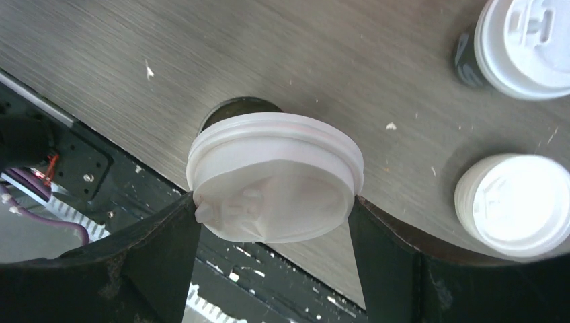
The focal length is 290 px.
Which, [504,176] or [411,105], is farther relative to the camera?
[411,105]

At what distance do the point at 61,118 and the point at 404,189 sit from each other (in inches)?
16.77

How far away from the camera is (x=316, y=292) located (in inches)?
13.74

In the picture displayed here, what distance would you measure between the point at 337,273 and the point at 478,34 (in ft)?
0.885

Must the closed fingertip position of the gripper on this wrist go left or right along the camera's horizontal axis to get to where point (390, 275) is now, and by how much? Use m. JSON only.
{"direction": "right", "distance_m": 0.038}

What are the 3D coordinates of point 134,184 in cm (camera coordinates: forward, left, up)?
(36.4, 18.5, -2.4)

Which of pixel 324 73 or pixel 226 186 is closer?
pixel 226 186

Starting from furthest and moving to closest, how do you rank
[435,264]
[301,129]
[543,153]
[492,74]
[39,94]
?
[39,94]
[543,153]
[492,74]
[301,129]
[435,264]

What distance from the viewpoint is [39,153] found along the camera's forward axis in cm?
34.2

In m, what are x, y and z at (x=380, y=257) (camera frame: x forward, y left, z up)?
(0.102, -0.035, -0.032)

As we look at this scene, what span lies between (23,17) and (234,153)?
414 millimetres

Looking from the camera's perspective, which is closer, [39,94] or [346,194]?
[346,194]

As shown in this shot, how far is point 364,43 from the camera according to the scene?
0.979 feet

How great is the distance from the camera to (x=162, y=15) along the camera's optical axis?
326 mm

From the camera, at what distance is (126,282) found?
0.242ft

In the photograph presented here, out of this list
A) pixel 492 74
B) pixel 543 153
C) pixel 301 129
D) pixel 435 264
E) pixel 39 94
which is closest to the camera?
pixel 435 264

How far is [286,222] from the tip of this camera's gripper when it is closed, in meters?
0.013

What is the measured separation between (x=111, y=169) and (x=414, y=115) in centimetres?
36.3

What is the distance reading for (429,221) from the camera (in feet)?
1.037

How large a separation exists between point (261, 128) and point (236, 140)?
0.039 feet

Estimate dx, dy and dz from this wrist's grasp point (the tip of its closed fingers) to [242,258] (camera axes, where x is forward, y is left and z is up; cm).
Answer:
(20.7, 4.4, -9.7)

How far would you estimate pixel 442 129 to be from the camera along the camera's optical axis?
30.0 cm

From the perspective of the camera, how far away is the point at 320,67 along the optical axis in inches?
12.16

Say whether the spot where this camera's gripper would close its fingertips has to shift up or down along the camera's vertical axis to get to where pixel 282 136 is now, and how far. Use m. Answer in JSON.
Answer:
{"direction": "up", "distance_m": 0.030}

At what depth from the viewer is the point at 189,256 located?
0.411 feet

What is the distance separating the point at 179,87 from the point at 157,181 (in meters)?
0.117

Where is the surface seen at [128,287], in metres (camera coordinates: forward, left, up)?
(0.075, 0.040, -0.032)
